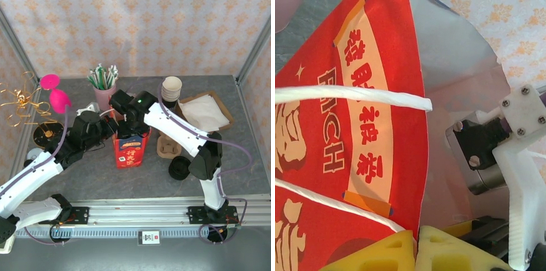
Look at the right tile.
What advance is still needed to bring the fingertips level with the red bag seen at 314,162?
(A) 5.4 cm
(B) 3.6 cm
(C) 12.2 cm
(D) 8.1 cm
A
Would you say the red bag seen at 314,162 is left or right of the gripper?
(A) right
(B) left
B
